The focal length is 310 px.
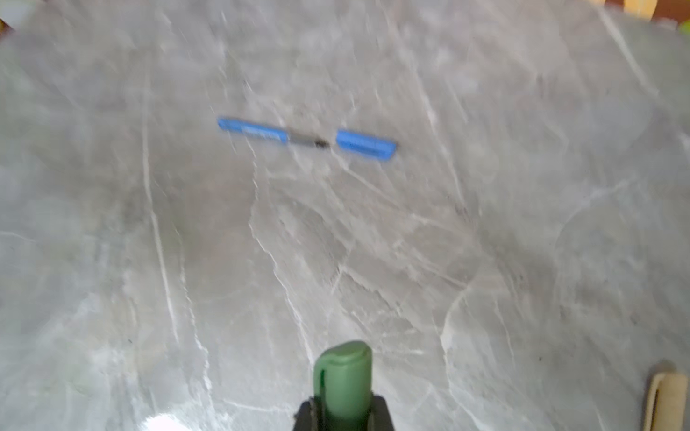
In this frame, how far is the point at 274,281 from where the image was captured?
272mm

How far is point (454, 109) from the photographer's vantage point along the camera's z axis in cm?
32.4

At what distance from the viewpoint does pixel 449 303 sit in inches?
10.10

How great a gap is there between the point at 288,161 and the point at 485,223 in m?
0.191

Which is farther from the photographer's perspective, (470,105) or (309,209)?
(470,105)

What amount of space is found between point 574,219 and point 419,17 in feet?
0.840

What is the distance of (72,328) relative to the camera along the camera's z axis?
0.269 meters

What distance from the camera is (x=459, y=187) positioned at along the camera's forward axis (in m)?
0.293

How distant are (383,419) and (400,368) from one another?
0.174m

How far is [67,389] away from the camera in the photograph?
0.250 m

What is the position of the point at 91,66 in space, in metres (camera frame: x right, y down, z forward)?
(-0.312, -0.169, 0.386)

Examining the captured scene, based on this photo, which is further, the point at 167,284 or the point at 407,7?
the point at 407,7

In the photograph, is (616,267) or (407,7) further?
(407,7)

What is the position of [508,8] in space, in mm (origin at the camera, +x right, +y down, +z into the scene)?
(177, -208, 367)

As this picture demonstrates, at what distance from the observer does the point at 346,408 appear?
8.3 centimetres

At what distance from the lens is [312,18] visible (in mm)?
384

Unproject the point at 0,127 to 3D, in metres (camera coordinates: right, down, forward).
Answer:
(-0.407, -0.096, 0.362)

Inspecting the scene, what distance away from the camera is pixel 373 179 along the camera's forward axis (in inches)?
11.90

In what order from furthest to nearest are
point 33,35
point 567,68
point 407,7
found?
1. point 33,35
2. point 407,7
3. point 567,68

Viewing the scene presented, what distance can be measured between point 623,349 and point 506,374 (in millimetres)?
88

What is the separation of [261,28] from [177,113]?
138mm

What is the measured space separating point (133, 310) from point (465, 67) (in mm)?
392

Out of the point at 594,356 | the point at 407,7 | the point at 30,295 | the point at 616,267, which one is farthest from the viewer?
the point at 407,7
